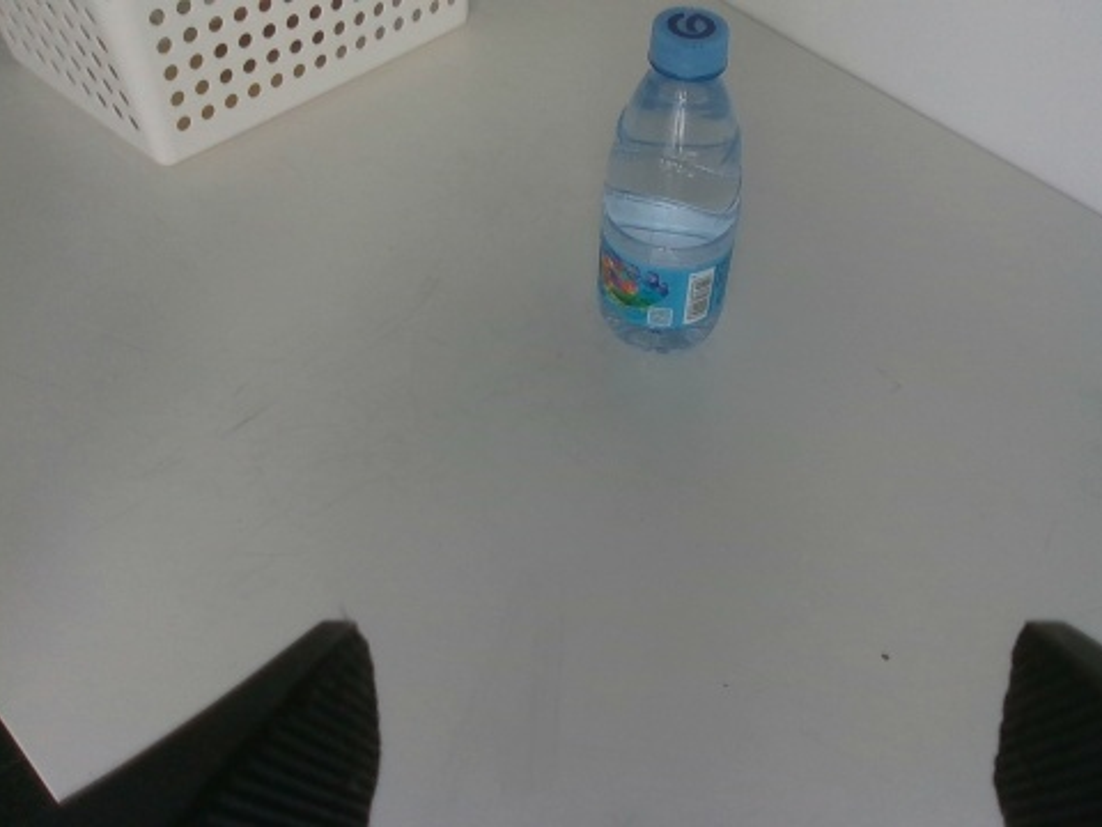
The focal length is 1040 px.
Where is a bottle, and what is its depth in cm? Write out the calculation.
Position in the image: (671, 196)
Edges: (607, 173), (739, 183)
Apparent size = sqrt((739 - 607)**2 + (183 - 173)**2) = 132 px
True size ~ 5.9 cm
Depth = focal length * true size / apparent size = 1040 * 5.9 / 132 = 46.5 cm
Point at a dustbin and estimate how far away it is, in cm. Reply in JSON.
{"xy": [228, 67], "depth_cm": 57.4}
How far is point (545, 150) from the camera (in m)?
0.634
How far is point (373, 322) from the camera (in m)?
0.531
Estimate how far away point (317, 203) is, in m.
0.586
